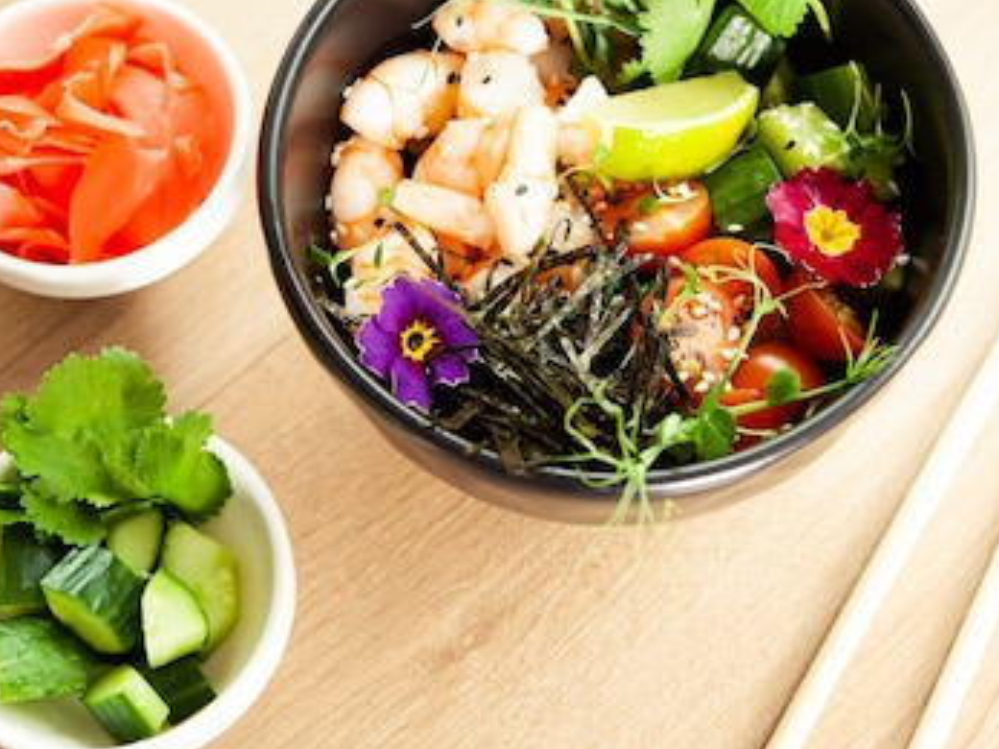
Depth of the black ceramic bowl @ (398,21) from the viewer? Tell me briefly. I'd say 58.2 centimeters.
How far away does the lime wedge sit from the point where this was shot? Tell me briefly. It's about 56.0 centimeters away.
Could you estimate how far the shrimp @ (525,182) is from the camera? Tell me briefly. It's roughly 55.2 centimeters from the lens.
What's the spatial distance between the white ceramic bowl @ (64,715) and the black ceramic bowl @ (398,21)? Tell me briefly. The distance is about 17.8 centimeters.
Estimate the distance from the camera to the white ceramic bowl @ (64,715). Tell me briefly. 56.1 centimeters, roughly.
depth of the spot at (93,422)
Tell me briefly. 55.9 centimeters.
Let me check the distance from the shrimp @ (525,182) to the lime wedge @ (672,128). Tell me briefly. Looks like 3.6 centimeters.
